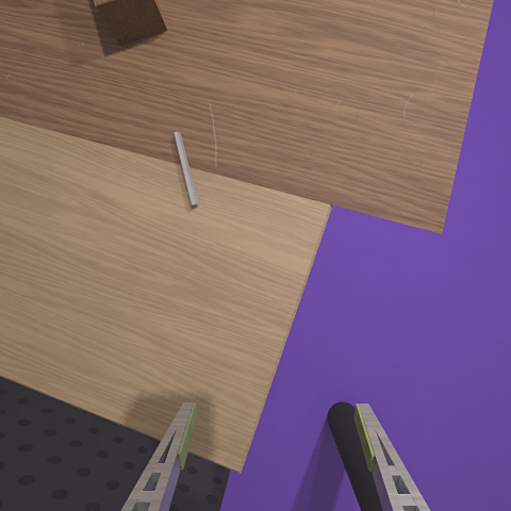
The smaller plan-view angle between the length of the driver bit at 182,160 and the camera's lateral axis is 75°.
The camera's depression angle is 82°.
